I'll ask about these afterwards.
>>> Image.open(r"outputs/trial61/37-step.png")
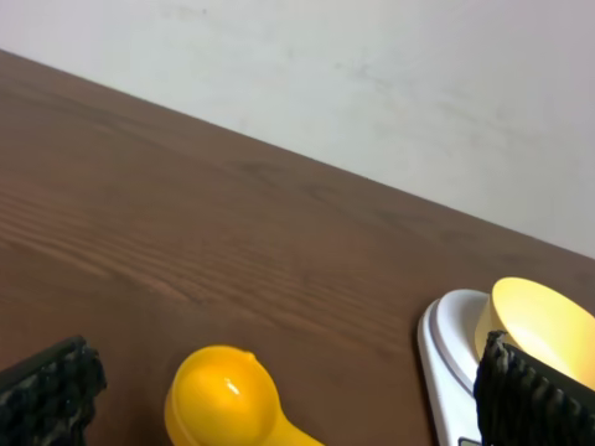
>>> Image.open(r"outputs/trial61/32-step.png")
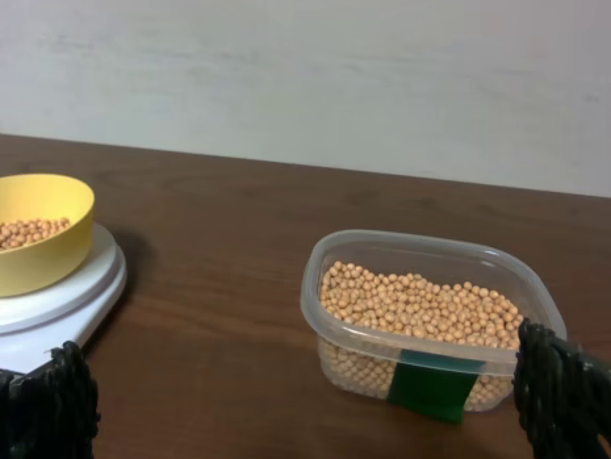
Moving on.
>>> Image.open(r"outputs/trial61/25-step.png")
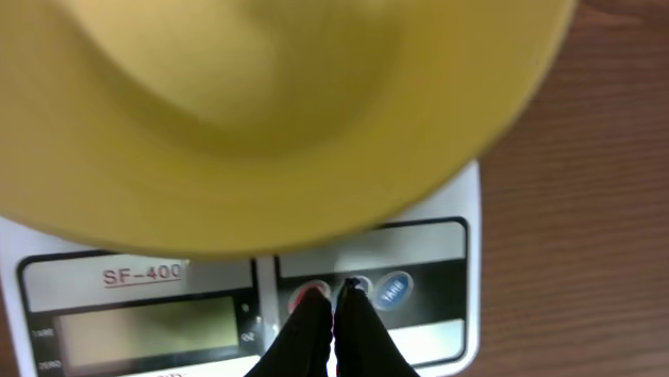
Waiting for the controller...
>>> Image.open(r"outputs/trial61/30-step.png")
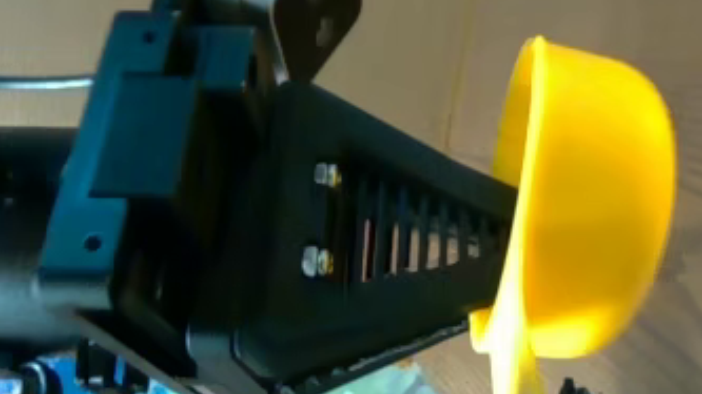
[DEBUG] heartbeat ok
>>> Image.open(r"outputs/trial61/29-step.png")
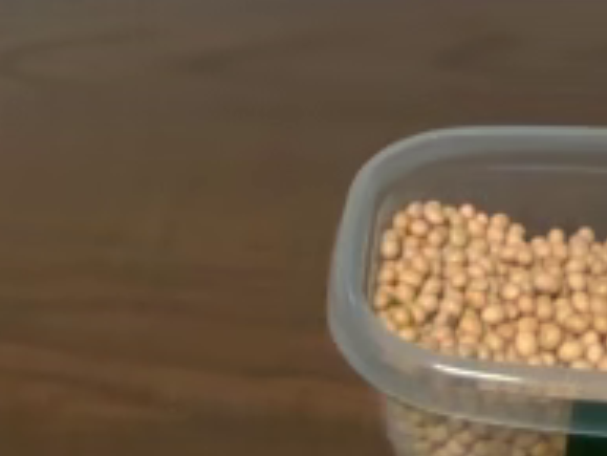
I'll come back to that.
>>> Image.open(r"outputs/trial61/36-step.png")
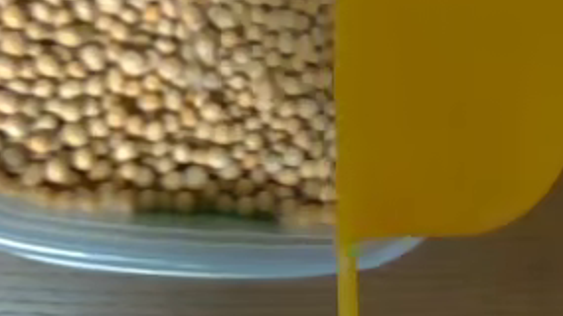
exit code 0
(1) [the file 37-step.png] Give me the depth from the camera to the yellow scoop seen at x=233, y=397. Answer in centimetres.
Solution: 24.3
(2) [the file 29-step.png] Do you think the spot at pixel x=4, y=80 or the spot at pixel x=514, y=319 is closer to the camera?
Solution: spot at pixel x=514, y=319
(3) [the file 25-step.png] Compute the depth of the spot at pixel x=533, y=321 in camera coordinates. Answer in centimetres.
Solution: 15.0
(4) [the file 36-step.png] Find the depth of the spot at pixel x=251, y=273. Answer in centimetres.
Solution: 18.7
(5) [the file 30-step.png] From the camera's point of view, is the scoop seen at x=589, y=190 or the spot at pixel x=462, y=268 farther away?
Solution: spot at pixel x=462, y=268
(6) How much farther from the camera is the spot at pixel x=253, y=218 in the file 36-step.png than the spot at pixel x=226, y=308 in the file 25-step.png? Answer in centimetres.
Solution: 9.6
